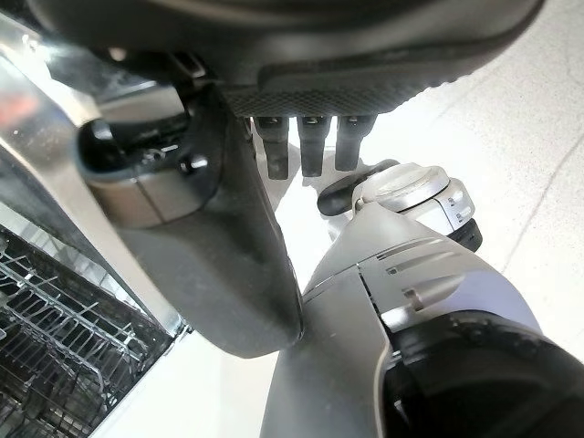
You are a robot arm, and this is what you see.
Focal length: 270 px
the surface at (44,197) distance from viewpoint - 17.1 cm
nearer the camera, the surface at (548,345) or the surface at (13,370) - The surface at (548,345)
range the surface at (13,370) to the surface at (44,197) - 59.7 cm
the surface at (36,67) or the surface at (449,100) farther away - The surface at (449,100)
